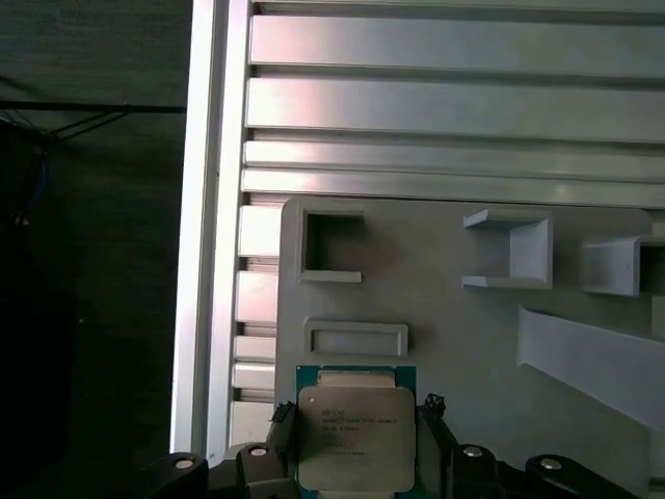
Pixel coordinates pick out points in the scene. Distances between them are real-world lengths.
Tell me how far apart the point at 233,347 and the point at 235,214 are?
8.1cm

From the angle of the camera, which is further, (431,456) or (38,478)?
(38,478)

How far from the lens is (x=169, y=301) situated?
1089mm

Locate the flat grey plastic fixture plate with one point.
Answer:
(457, 342)

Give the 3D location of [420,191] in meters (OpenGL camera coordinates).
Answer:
(0.054, 0.038, -0.249)

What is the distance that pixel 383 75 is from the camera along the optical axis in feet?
0.833

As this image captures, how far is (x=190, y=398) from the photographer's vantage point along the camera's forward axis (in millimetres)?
250

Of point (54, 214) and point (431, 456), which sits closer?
point (431, 456)

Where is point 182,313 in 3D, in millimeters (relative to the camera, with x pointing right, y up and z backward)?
(-91, -36, -251)

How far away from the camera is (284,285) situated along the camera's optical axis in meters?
0.244

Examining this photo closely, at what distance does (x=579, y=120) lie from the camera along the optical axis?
0.246 meters

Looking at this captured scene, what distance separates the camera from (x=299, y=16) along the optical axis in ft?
0.834

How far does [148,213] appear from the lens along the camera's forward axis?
1.099 metres

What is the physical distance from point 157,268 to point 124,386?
12.77 inches

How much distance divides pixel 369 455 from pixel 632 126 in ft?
0.800

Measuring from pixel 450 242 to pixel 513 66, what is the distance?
0.378 ft

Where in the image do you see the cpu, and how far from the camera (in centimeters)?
(355, 436), 15.2 centimeters

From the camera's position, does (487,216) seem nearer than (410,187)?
Yes

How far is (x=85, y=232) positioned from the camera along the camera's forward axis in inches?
43.58
